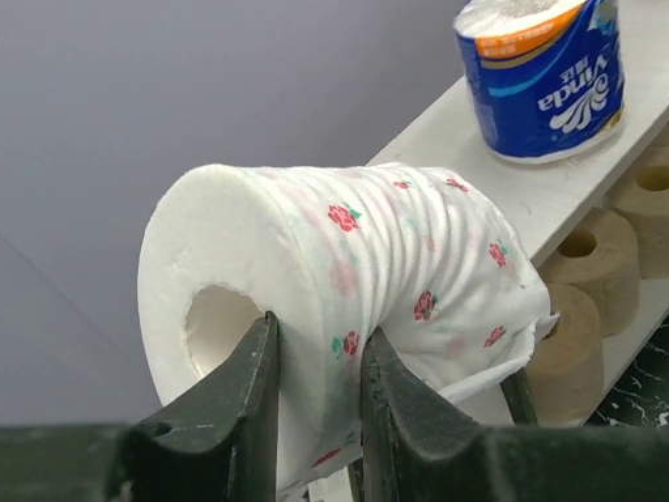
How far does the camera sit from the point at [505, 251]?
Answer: ~18.5 cm
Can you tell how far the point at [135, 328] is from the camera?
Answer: ~47.2 cm
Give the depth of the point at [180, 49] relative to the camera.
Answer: ~44.9 cm
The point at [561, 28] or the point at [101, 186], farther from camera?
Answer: the point at [101, 186]
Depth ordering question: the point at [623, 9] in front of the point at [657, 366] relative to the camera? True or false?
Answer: true
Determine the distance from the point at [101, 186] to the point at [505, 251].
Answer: ~35.8 cm
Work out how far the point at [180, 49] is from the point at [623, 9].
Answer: ~41.5 cm
